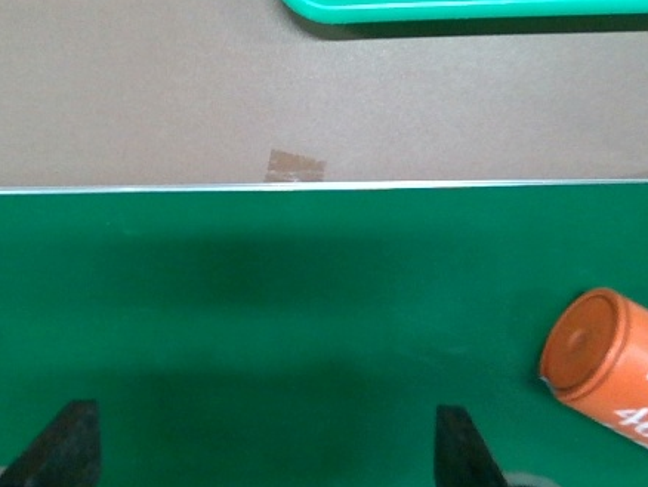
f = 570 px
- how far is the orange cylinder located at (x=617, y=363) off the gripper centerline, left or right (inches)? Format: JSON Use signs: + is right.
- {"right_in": 4.5}
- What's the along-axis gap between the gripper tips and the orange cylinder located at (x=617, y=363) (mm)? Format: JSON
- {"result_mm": 29}
